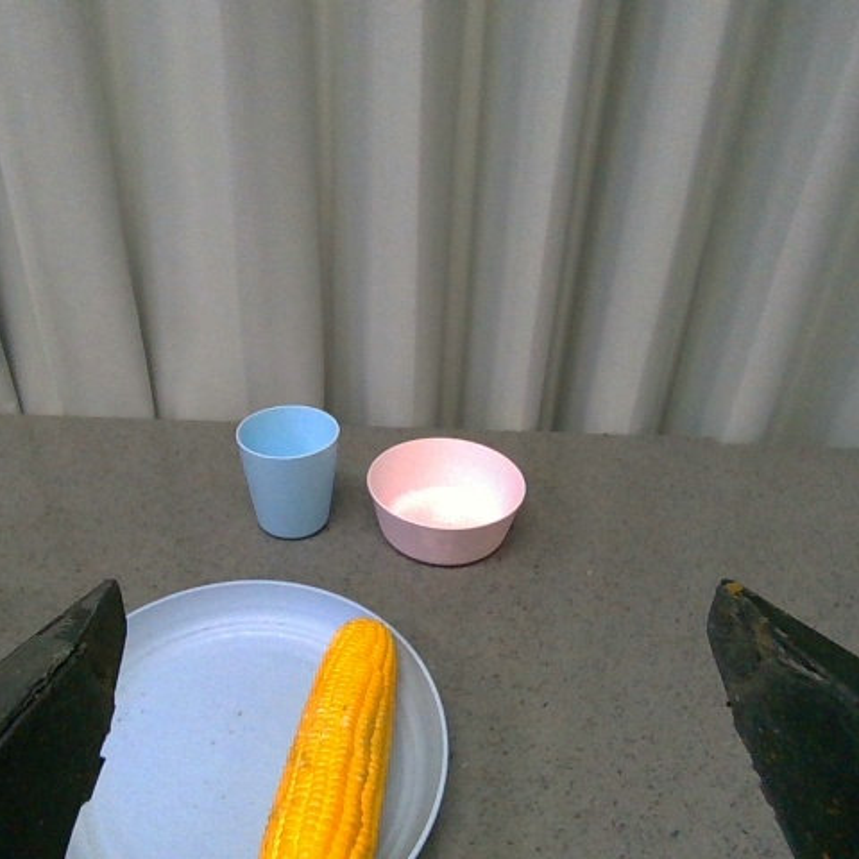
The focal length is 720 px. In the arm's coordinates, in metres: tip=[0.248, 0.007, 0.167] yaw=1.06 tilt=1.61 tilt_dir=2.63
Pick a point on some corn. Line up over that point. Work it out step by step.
Corn: pixel (330, 797)
Where the gripper would land: below the picture
Offset right in the picture ≈ -0.021 m
Offset up in the picture ≈ 0.126 m
Picture right, in the arm's axes = (cos(yaw), sin(yaw)) = (cos(1.06), sin(1.06)) = (0.489, 0.872)
Picture up, in the arm's axes = (-sin(yaw), cos(yaw)) = (-0.872, 0.489)
Move = offset right × picture right + offset up × picture up = -0.021 × (0.489, 0.872) + 0.126 × (-0.872, 0.489) = (-0.120, 0.043) m
Goal = tip + move = (0.248, 0.007) + (-0.120, 0.043) = (0.128, 0.050) m
Distance to move = √((-0.120)² + 0.043²) = 0.127 m
Lined up before moving (within 0.02 m)? 0.127 ≥ 0.02, so no
